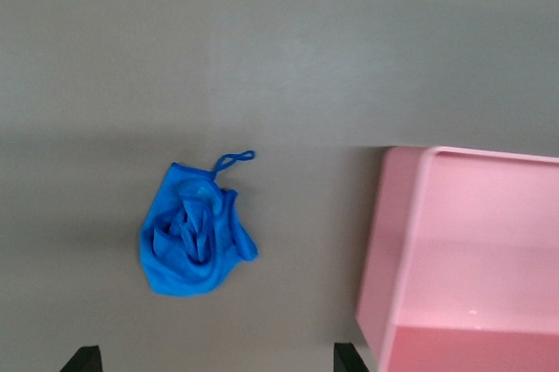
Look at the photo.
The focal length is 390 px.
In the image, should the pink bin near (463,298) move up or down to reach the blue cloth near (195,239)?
up
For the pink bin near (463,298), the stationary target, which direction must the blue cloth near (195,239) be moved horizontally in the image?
right
